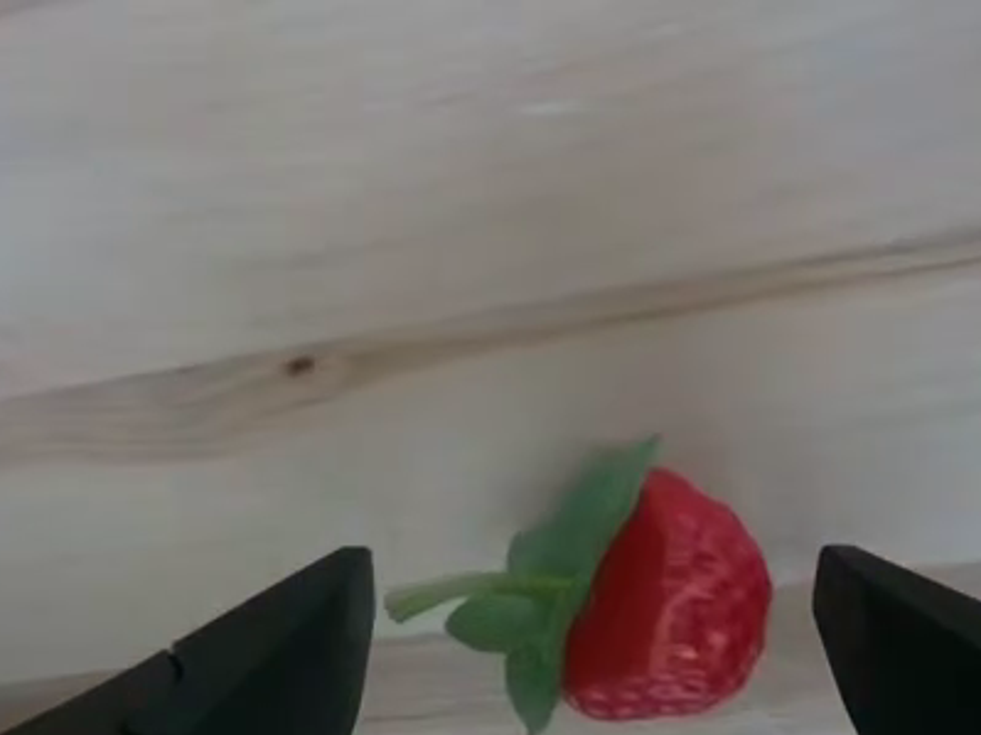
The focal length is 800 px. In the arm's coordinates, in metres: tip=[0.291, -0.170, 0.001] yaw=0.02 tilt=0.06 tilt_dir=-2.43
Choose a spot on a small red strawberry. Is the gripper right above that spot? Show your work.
Small red strawberry: pixel (672, 623)
Where the gripper would land: (601, 587)
Gap right in the picture: about 0.007 m
Gap up in the picture: about 0.007 m (measured parallel to the ground, though from here the point appears below the landing spot)
Picture right, in the arm's axes = (cos(yaw), sin(yaw)) = (cos(0.02), sin(0.02)) = (1.000, 0.020)
Picture up, in the arm's axes = (-sin(yaw), cos(yaw)) = (-0.020, 1.000)
Move = gap right * picture right + gap up * picture up = 0.007 * (1.000, 0.020) + 0.007 * (-0.020, 1.000) = (0.007, 0.007) m
Target = tip + move = (0.291, -0.170) + (0.007, 0.007) = (0.298, -0.163) m
Length of the move = sqrt(0.007^2 + 0.007^2) = 0.010 m
Lined up (within 0.02 m)? 0.010 < 0.02, so yes
